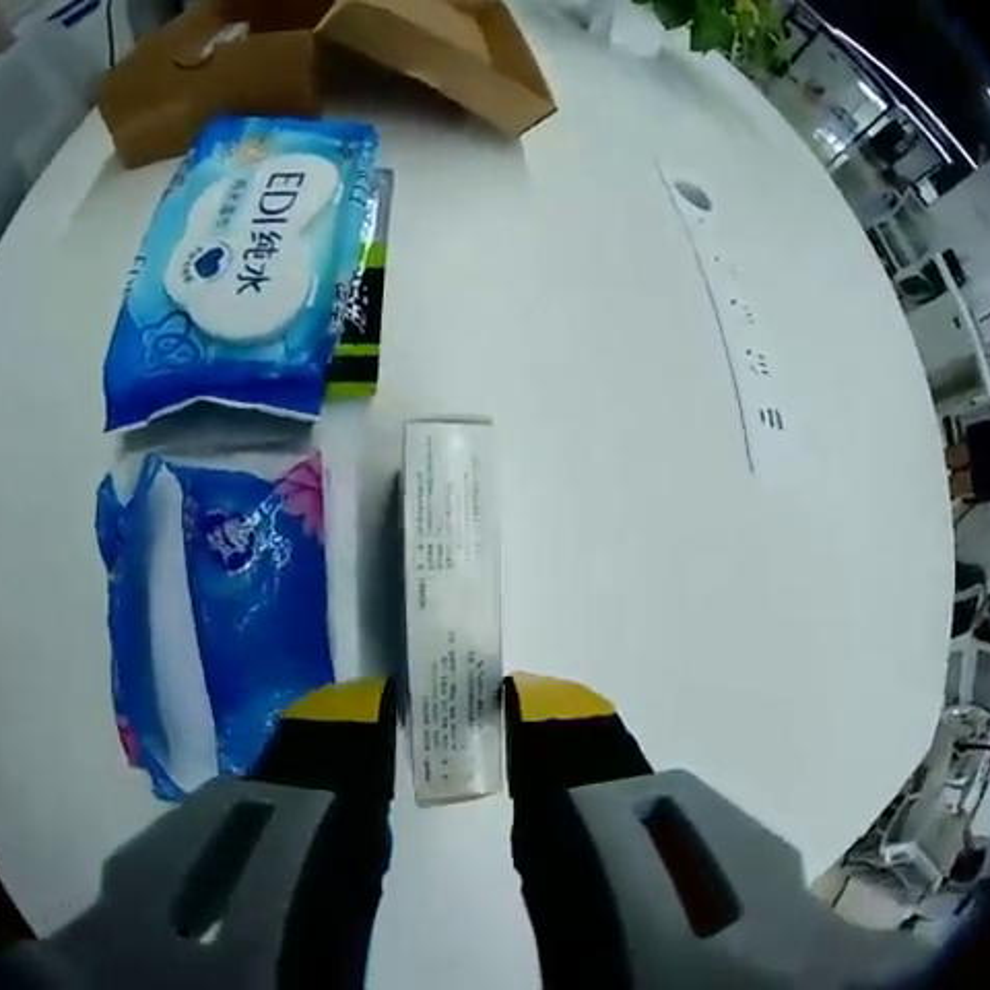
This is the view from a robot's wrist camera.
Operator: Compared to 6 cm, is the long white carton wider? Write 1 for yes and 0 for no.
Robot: 0
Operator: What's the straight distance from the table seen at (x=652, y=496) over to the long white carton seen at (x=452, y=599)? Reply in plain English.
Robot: The 3D distance between the table and the long white carton comes to 13.7 cm.
